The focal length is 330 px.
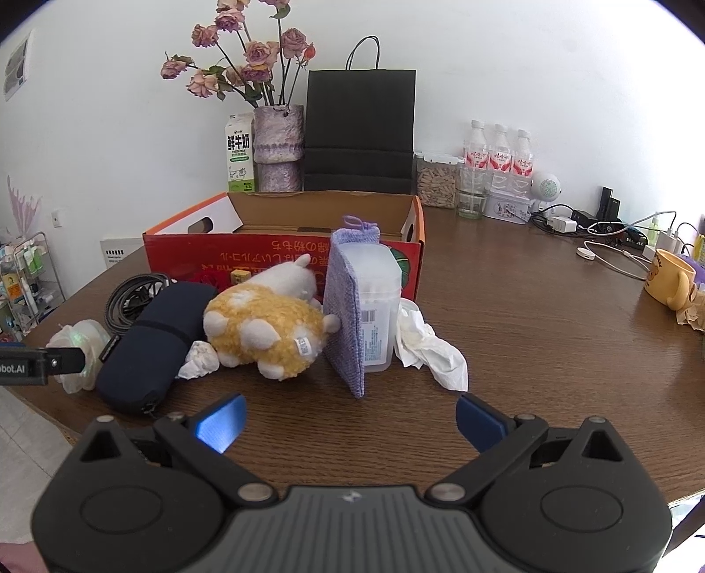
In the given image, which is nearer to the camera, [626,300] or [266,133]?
[626,300]

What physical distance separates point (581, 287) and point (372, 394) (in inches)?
14.98

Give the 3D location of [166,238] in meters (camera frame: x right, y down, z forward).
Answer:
(-0.216, -0.092, 0.328)

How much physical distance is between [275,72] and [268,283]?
2.252 feet

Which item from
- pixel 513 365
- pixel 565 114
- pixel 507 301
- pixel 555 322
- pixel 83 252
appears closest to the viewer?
pixel 513 365

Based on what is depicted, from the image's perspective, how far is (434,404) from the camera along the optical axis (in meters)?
0.228

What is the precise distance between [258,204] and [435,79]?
0.557 m

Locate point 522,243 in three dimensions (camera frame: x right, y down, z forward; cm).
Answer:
(31.4, -13.8, 54.1)

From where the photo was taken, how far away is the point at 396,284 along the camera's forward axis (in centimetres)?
22.9

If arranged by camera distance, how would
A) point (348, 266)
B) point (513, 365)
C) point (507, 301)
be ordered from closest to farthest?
point (348, 266)
point (513, 365)
point (507, 301)

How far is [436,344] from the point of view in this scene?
25.8cm

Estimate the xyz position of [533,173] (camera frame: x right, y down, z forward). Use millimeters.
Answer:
(459, -368, 687)

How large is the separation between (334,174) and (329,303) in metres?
0.588

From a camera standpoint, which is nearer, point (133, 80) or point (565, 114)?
point (565, 114)

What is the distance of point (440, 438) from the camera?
0.663 feet

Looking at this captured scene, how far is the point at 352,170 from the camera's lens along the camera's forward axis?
70.8cm

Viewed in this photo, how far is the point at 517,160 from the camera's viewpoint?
2.210 ft

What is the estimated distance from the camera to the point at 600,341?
290mm

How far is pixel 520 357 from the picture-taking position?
0.888 ft

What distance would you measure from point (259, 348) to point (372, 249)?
0.111 m

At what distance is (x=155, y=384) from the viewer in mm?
202

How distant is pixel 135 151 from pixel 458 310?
116.9cm

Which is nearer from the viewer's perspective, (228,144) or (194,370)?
(194,370)
